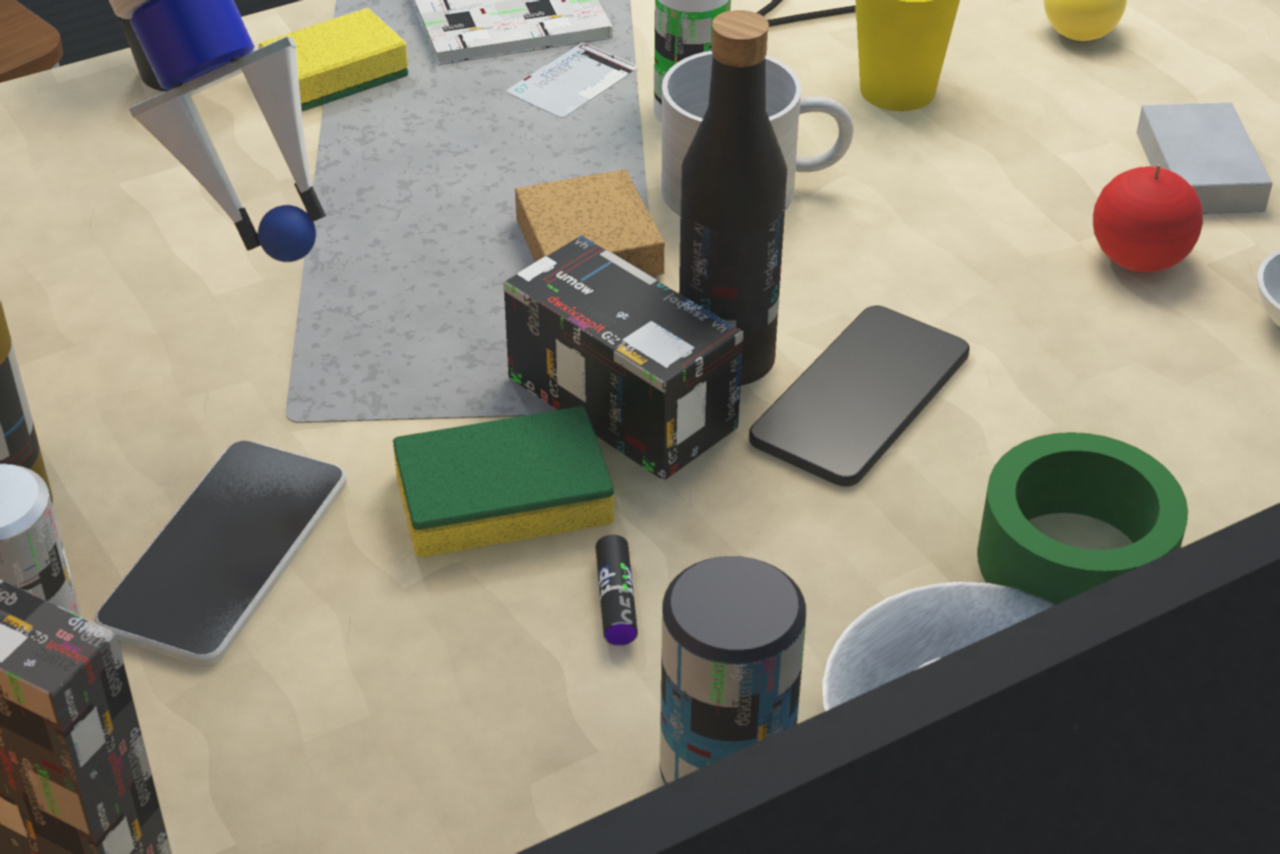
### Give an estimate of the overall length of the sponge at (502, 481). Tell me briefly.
11.3cm.

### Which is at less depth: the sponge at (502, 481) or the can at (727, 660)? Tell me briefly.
Going with the can.

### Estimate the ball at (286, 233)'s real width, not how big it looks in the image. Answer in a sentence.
It measures about 3.1cm.

